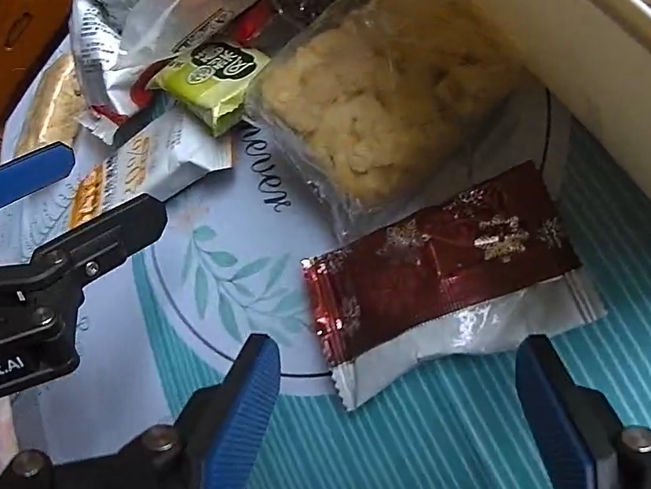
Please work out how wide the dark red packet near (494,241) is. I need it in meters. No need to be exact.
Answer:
0.03 meters
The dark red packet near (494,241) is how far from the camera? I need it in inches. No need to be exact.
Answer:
6 inches
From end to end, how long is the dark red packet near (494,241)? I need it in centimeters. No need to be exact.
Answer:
9 centimeters
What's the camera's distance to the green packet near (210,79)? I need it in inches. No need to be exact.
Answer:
7 inches
